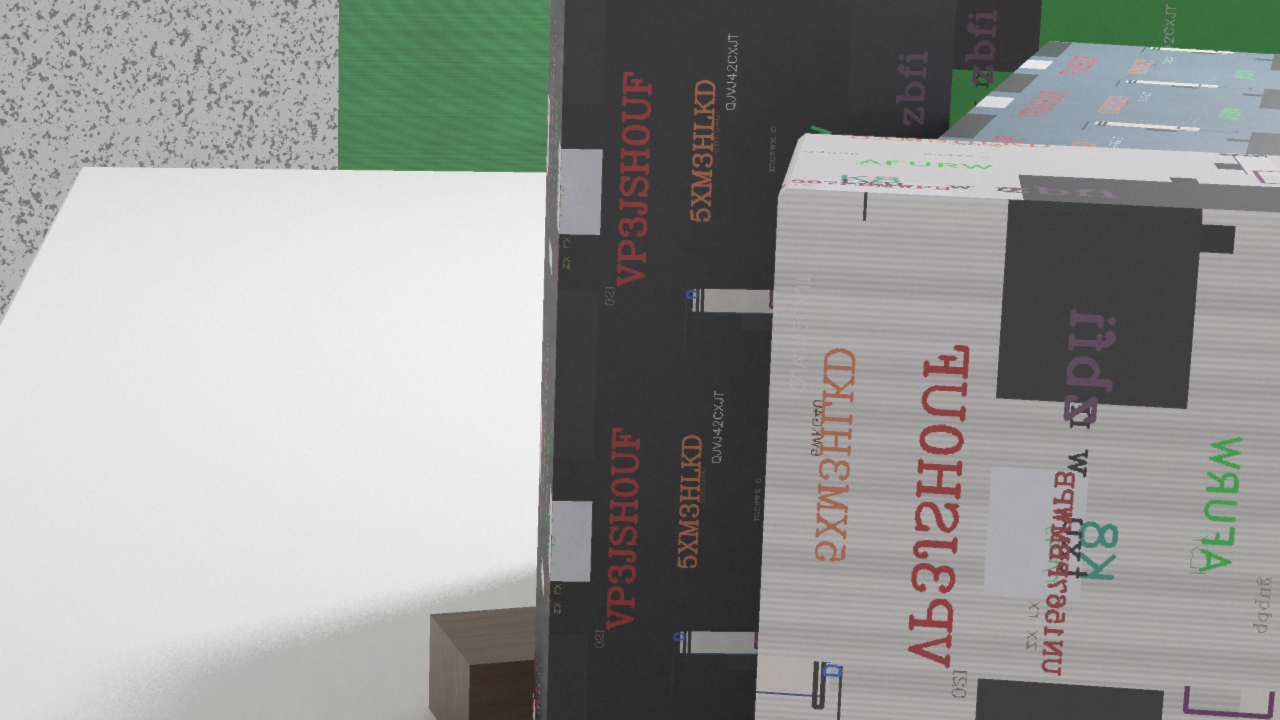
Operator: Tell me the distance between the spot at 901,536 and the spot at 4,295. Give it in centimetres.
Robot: 357.7
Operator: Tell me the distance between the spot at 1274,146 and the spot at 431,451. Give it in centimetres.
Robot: 40.9
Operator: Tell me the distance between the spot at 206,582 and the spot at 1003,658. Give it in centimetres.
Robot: 43.4
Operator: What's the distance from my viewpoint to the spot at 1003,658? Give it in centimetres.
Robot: 26.8
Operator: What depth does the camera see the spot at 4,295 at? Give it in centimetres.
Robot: 372.1
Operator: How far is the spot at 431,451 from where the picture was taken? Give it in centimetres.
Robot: 80.7
